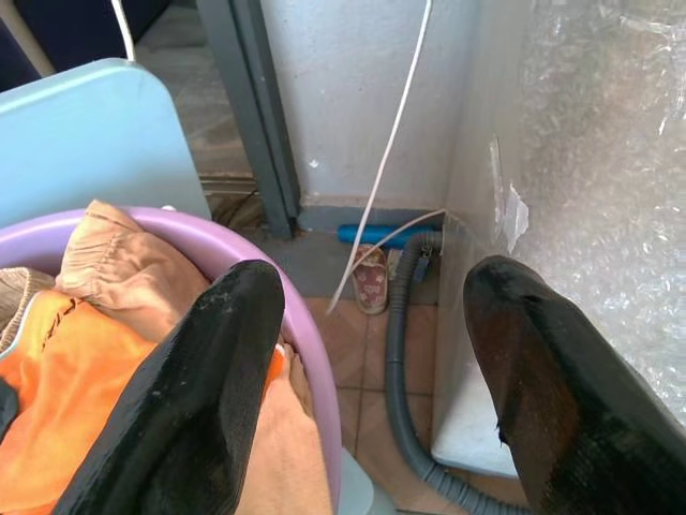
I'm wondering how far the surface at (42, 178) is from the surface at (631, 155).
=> Approx. 363mm
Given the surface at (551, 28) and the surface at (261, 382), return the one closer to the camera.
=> The surface at (261, 382)
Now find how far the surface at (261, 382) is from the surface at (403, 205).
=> Approx. 889mm
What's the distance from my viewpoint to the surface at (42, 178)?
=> Approx. 315mm
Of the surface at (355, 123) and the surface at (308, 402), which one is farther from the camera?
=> The surface at (355, 123)
